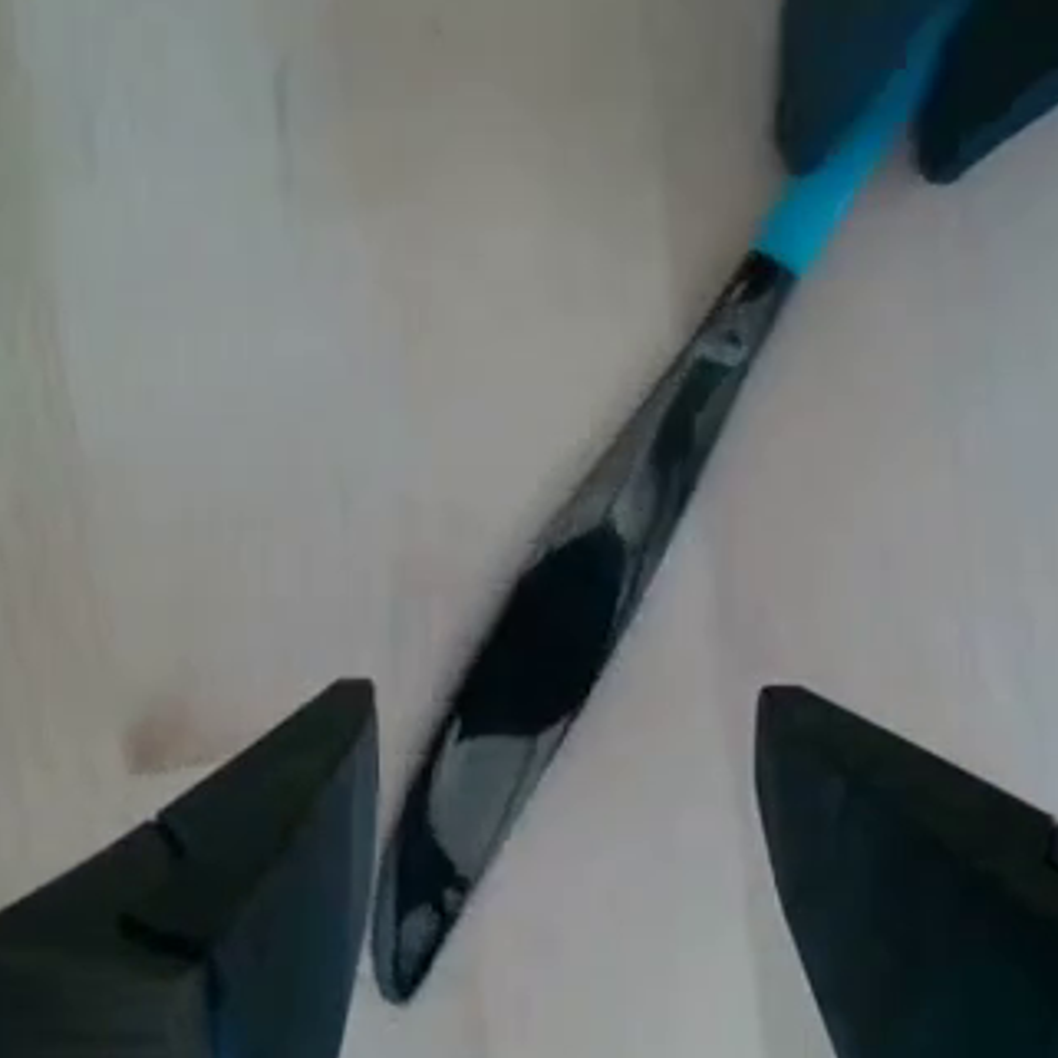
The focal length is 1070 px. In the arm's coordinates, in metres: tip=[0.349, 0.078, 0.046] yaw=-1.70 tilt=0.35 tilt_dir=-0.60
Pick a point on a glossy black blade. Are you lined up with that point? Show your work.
Glossy black blade: pixel (552, 664)
Going straight down, the gripper lands at: (486, 655)
Error right in the image ≈ 0.010 m
Error up in the image ≈ -0.002 m
Image right, in the arm's axes = (cos(yaw), sin(yaw)) = (cos(-1.70), sin(-1.70)) = (-0.129, -0.992)
Image up, in the arm's axes = (-sin(yaw), cos(yaw)) = (0.992, -0.129)
Move = error right · image right + error up · image up = 0.010 · (-0.129, -0.992) + (-0.002) · (0.992, -0.129) = (-0.003, -0.010) m
New position = tip + move = (0.349, 0.078) + (-0.003, -0.010) = (0.346, 0.068) m
Length of the move = √((-0.003)² + (-0.010)²) = 0.010 m
Lined up (within 0.02 m)? 0.010 < 0.02, so yes
